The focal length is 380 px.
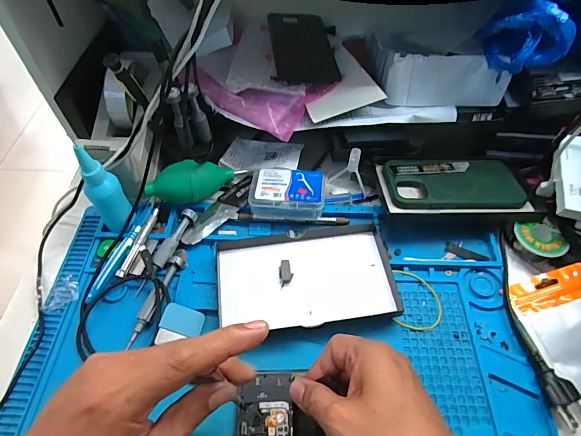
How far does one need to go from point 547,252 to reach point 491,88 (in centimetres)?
18.8

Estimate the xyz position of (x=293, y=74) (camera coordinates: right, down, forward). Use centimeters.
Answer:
(0.4, -16.7, 43.9)

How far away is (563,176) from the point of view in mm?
400

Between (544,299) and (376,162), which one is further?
(376,162)

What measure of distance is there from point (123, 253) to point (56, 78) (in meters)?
0.216

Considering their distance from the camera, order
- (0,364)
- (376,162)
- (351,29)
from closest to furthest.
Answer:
(0,364), (376,162), (351,29)

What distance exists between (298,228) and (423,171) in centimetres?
16.1

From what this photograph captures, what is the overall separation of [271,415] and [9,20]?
44.4 centimetres

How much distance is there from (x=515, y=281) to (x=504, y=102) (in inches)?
8.05

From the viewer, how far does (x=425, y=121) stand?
433 mm

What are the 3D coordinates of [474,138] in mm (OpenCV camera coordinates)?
(221, -96, 460)

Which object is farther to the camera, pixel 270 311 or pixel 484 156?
pixel 484 156

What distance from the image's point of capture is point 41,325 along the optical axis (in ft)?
1.233

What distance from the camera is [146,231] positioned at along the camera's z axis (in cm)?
42.5

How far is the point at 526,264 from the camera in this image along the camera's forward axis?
0.415 metres

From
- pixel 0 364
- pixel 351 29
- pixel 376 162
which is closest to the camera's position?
pixel 0 364

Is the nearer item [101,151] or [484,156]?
[101,151]

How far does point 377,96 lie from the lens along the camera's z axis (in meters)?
0.427

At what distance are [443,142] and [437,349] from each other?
0.241 meters

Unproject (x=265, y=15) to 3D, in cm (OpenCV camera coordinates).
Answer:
(-3.5, -27.7, 51.5)

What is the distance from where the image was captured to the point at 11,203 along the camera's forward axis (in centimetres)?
138.6

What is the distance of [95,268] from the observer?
41.1 centimetres

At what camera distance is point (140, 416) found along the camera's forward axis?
0.700ft
